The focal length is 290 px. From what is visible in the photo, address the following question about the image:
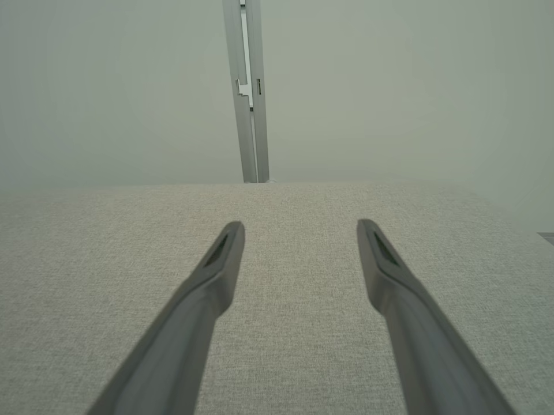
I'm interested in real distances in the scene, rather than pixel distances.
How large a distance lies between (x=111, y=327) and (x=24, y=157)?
843 millimetres

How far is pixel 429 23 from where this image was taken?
23.45 inches

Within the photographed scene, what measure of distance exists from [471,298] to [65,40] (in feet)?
2.989

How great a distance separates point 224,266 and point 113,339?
0.202 meters

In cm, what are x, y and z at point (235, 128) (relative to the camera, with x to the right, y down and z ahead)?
(-10.6, -20.2, 73.2)

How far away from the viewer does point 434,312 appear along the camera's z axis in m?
0.067

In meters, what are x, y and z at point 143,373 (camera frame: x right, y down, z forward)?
(-0.026, 0.033, 0.056)

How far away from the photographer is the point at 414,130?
0.709 metres

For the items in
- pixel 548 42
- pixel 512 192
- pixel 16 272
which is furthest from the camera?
pixel 512 192

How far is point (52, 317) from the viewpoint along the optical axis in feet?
0.802

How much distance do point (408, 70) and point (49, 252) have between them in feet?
2.444

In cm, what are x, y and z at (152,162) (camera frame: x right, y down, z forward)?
(-34.1, -12.4, 79.0)

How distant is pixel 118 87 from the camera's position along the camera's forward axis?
699 mm

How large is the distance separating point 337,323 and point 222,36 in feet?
2.126

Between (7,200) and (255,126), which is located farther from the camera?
(255,126)

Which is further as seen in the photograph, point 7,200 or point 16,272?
point 7,200

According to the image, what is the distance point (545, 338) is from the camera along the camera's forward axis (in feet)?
0.704

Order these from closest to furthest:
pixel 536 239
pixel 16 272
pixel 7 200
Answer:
1. pixel 16 272
2. pixel 536 239
3. pixel 7 200

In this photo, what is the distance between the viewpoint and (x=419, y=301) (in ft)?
0.231

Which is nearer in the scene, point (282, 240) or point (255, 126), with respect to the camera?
point (282, 240)

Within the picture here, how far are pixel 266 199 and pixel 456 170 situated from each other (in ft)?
1.992

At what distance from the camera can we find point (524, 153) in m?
0.711

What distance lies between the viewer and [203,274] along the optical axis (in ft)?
0.269
